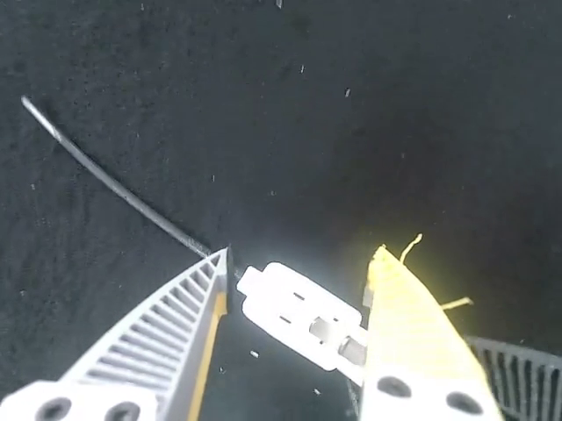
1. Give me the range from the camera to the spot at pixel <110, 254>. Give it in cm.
That's 19.3 centimeters.
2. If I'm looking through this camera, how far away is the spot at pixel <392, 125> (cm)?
The camera is 22.9 centimeters from the spot at pixel <392, 125>.
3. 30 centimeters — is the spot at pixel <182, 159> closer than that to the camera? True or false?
true
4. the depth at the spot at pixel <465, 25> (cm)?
That's 25.0 centimeters.
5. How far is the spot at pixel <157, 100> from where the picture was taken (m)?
Looks like 0.213 meters.
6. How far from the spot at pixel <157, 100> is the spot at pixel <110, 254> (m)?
Straight line: 0.084 meters.
